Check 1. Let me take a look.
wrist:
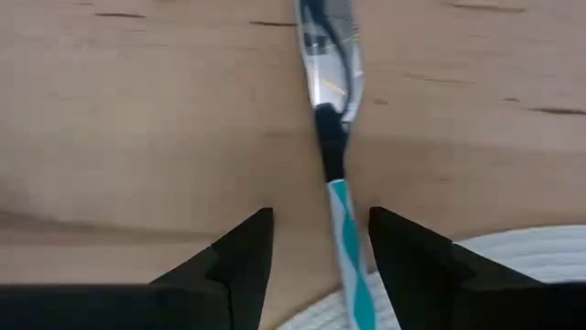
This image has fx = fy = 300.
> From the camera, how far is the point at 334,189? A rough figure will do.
10cm
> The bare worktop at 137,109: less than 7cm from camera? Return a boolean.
false
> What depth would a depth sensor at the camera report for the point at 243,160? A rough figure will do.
10cm
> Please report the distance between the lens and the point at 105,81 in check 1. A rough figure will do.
9cm
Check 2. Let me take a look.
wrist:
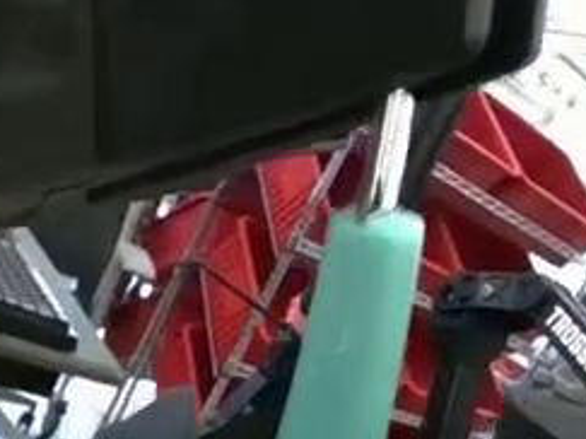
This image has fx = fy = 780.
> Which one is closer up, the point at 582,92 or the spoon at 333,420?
the spoon at 333,420
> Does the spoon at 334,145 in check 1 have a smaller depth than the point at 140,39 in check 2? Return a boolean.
false
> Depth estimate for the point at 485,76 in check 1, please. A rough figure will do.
10cm
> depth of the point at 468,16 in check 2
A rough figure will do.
7cm
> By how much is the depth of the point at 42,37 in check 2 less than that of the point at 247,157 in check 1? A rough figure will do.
2cm
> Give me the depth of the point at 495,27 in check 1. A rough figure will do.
9cm
